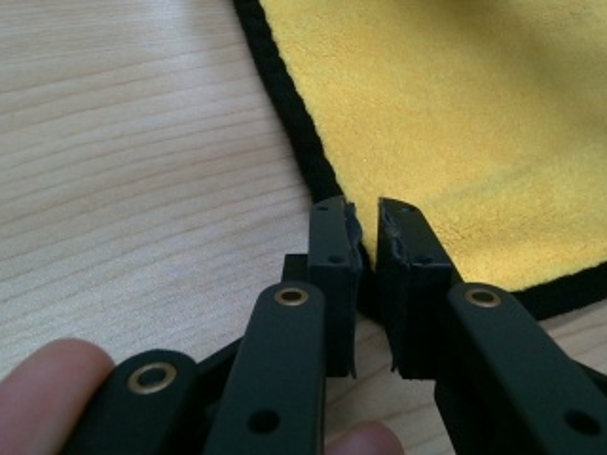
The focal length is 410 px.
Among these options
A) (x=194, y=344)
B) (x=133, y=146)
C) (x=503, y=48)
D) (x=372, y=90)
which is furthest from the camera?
(x=503, y=48)

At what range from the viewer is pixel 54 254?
0.105m

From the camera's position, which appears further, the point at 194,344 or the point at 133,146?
the point at 133,146

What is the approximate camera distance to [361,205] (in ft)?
0.370

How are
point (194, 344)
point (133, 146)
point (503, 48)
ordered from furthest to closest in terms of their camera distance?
1. point (503, 48)
2. point (133, 146)
3. point (194, 344)

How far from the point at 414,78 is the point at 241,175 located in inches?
3.06

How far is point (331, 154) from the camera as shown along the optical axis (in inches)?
5.18

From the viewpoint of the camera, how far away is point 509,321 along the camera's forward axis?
0.061 meters

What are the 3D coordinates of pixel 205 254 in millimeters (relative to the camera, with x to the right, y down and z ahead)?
(-26, 7, 110)

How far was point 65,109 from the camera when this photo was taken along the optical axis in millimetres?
127

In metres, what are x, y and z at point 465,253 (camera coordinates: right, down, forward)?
(0.043, 0.007, 0.108)

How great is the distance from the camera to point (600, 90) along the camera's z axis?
0.165 meters

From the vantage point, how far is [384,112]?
14.4cm

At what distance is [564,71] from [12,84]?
203 mm

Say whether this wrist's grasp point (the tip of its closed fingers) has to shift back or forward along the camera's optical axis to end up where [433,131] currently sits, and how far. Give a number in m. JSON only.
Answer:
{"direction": "forward", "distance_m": 0.026}

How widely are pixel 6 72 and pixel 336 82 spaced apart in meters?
0.105

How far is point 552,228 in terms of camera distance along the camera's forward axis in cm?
11.9

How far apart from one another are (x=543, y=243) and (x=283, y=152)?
82 mm

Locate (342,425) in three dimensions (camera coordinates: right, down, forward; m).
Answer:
(0.009, 0.046, 0.095)

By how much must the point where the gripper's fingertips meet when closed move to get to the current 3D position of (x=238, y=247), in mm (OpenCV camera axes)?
(-32, 3, 1)

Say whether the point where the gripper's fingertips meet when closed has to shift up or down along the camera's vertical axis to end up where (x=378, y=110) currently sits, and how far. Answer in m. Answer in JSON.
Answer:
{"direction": "up", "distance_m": 0.043}

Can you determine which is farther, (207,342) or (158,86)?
(158,86)

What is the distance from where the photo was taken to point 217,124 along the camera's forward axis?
0.433 feet

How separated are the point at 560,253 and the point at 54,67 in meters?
0.166

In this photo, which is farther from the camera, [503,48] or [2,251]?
[503,48]

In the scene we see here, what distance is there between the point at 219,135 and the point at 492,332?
0.099 metres

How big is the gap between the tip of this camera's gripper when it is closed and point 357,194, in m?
0.012
